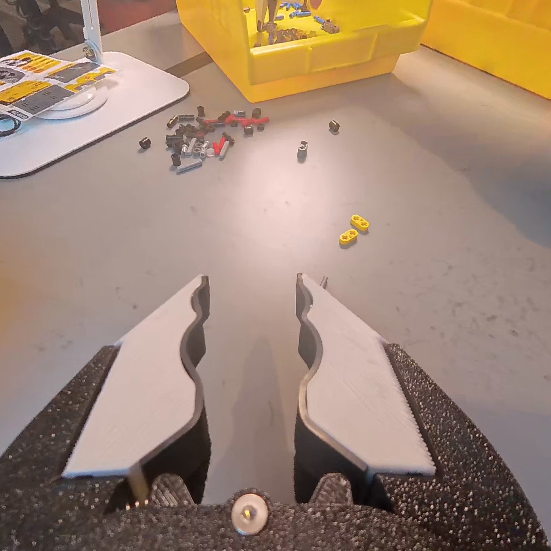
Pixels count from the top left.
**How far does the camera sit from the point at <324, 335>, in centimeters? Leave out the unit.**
9.8

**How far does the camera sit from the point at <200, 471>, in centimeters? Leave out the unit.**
14.4

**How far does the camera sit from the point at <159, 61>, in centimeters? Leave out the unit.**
43.2

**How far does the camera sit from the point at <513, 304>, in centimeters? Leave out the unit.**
21.6

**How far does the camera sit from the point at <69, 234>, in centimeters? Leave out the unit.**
24.0

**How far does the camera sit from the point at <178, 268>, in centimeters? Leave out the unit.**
22.4

